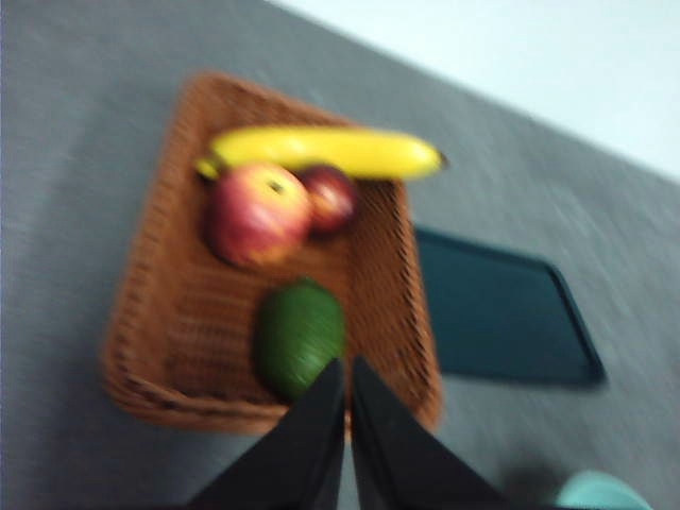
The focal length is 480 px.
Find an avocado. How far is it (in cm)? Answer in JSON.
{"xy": [300, 335], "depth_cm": 28.7}
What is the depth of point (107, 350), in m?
0.234
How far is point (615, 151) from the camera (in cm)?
93.6
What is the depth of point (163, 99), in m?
0.437
